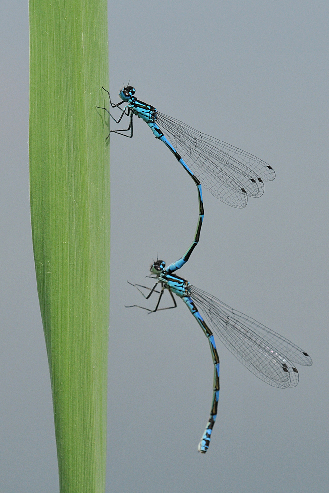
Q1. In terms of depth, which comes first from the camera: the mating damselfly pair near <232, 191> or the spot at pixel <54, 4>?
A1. spot at pixel <54, 4>

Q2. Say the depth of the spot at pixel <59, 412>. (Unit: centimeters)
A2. 6.7

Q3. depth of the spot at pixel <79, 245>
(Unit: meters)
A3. 0.066

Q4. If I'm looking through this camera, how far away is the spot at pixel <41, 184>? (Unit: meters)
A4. 0.066

